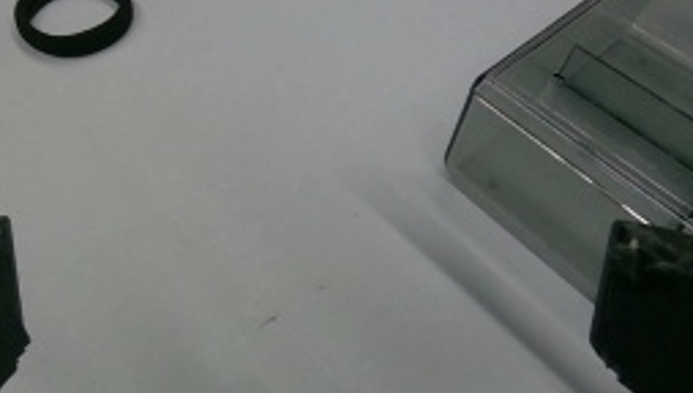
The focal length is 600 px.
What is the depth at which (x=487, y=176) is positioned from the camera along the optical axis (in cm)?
19.0

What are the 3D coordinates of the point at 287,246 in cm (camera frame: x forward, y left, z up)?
(18.7, 1.9, -1.6)

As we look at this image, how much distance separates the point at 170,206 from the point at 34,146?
0.185 feet

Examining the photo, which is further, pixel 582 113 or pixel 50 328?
pixel 582 113

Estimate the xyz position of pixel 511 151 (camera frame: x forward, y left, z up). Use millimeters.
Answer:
(180, -46, 13)

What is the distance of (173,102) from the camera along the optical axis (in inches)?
8.42

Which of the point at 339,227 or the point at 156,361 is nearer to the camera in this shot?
the point at 156,361

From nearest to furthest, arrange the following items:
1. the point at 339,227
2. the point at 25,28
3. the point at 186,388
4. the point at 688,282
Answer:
the point at 688,282 → the point at 186,388 → the point at 339,227 → the point at 25,28

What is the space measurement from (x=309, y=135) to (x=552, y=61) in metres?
0.084

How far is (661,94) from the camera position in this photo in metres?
0.243

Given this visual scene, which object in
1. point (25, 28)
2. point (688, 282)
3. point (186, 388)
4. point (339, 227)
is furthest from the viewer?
point (25, 28)

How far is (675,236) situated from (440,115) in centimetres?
14.3

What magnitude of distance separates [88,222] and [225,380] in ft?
0.225

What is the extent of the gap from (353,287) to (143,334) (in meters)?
0.064

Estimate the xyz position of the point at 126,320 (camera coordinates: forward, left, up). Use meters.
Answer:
(0.167, 0.065, -0.037)

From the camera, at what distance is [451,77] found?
0.236 meters

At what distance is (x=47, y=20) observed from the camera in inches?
9.01

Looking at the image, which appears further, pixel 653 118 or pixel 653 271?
pixel 653 118

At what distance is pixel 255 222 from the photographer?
0.626ft

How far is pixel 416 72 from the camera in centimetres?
23.6

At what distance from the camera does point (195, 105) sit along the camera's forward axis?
214mm

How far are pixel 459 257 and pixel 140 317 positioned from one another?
0.100 m

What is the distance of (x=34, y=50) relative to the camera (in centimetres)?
21.9
